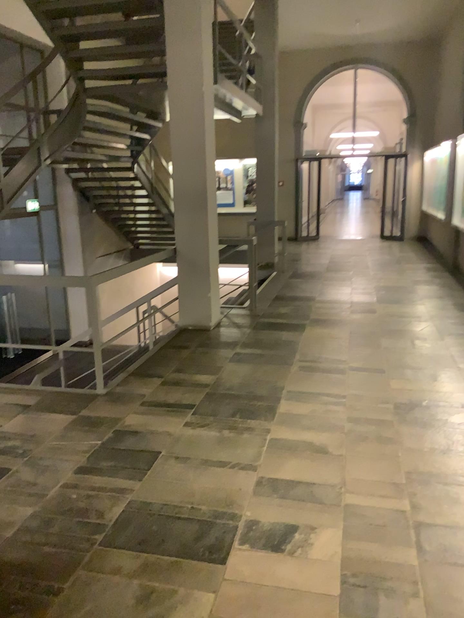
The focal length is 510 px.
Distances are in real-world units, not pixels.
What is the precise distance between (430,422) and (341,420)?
0.57 meters

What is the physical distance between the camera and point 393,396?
12.2 ft

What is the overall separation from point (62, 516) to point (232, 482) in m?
0.84

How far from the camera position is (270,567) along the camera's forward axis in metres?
2.07

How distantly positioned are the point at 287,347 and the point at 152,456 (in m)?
2.07

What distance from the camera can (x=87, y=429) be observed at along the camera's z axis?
331 centimetres

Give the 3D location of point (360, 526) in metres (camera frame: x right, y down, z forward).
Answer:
(0.59, 1.02, 2.32)

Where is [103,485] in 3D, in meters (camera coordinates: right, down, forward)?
(-0.66, 0.95, 2.67)

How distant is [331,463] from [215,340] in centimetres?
225

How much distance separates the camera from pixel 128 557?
2133 mm

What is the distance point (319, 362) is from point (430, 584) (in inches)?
98.0

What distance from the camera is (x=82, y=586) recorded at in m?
2.01

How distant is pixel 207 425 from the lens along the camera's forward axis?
3354mm

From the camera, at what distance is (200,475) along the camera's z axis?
2.75 m

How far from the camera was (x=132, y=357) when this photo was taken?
181 inches

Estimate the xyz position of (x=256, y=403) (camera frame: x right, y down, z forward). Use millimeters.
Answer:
(181, 725, 3674)

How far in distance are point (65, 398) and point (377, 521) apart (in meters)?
2.40

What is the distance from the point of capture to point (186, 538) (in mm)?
2252
